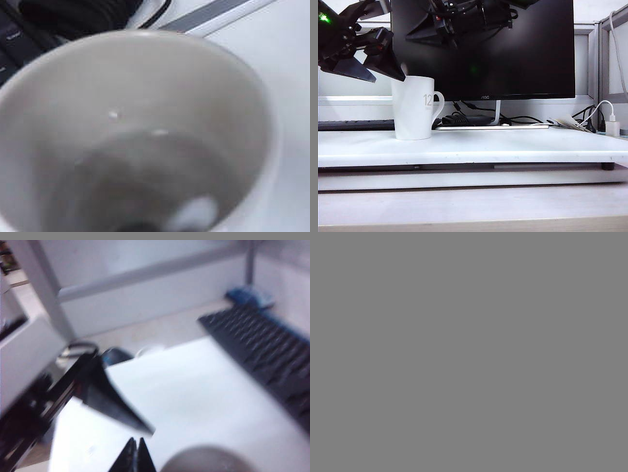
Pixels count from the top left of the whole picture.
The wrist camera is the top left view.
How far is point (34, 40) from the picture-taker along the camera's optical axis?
318 millimetres

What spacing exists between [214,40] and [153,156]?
0.583 feet

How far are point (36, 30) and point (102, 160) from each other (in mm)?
173

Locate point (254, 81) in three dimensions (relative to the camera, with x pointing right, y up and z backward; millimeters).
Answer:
(29, 10, -142)

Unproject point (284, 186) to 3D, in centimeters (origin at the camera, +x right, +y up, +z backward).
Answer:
(7.1, -3.8, -25.8)

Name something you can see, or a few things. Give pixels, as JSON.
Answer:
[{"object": "cup", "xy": [127, 198]}]

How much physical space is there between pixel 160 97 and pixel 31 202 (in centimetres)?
5.6

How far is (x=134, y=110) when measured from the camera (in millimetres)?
173

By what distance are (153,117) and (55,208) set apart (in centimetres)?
4.7

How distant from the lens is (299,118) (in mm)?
289

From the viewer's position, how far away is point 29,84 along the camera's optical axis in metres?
0.148

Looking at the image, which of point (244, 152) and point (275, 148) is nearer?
point (275, 148)

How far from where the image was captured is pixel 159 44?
0.517 ft

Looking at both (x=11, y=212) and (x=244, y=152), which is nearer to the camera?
(x=11, y=212)

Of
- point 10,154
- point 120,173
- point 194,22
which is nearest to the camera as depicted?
point 10,154

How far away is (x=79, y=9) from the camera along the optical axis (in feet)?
1.095

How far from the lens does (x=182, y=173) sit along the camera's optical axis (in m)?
0.186

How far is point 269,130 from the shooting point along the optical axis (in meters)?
0.132
